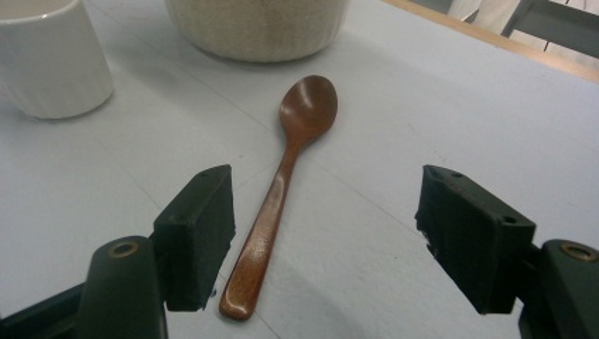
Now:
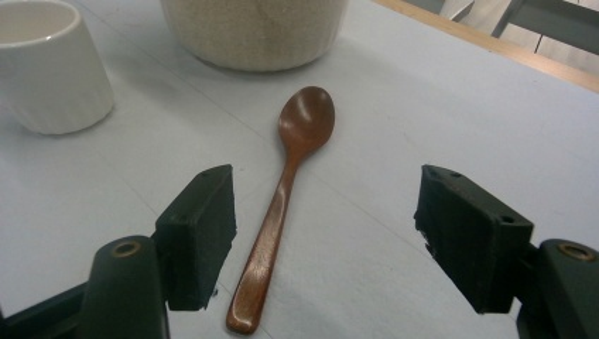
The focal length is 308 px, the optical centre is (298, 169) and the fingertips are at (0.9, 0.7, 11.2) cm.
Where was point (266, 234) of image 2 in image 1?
[264, 219]
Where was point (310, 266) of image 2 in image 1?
[309, 253]
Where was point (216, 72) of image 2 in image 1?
[218, 63]
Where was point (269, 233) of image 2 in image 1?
[267, 218]
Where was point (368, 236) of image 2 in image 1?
[370, 224]
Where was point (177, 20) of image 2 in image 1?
[178, 9]
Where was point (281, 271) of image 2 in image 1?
[279, 258]
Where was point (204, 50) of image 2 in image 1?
[205, 39]
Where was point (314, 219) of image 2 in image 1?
[314, 206]
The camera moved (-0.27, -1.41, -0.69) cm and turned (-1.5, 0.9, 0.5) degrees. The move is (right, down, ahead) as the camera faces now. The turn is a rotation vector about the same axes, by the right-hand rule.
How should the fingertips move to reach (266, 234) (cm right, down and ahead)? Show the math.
Same point in image 1: (264, 219)
Lens distortion: small
Without the rotation = (264, 219) rotated by (1.5, -0.9, -0.5) degrees = (260, 211)
Disparity in y = 211 - 234 = -23 px
Pixels from centre = 211 - 169 = 42 px
Depth = (focal length · move down - pixels from centre · move ahead) / disparity = (308 · (-1.41) - 42 · (-0.69)) / (-23) = (-434.28 - (-28.98)) / (-23) = -405.3 / (-23) = 17.6 cm
Right of the camera = (x - centre x) · depth / focal length = (266 - 298) · 17.6 / 308 = -1.8 cm
Down from the camera = (y - centre y) · depth / focal length = (234 - 169) · 17.6 / 308 = 3.7 cm
Offset = (right, down, depth) - fingertips = (-1.8, 3.7, 17.6) - (0.9, 0.7, 11.2) = (-2.7, 3.0, 6.4) cm
Between the fingers? no
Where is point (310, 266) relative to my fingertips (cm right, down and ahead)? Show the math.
Same point in image 1: (309, 253)
Lens distortion: small
Without the rotation = (309, 253) rotated by (1.5, -0.9, -0.5) degrees = (305, 244)
Disparity in y = 244 - 266 = -22 px
Pixels from centre = 244 - 169 = 75 px
Depth = (focal length · move down - pixels from centre · move ahead) / disparity = (308 · (-1.41) - 75 · (-0.69)) / (-22) = (-434.28 - (-51.75)) / (-22) = -382.53 / (-22) = 17.4 cm
Right of the camera = (x - centre x) · depth / focal length = (310 - 298) · 17.4 / 308 = 0.7 cm
Down from the camera = (y - centre y) · depth / focal length = (266 - 169) · 17.4 / 308 = 5.5 cm
Offset = (right, down, depth) - fingertips = (0.7, 5.5, 17.4) - (0.9, 0.7, 11.2) = (-0.2, 4.8, 6.2) cm
Between the fingers? no
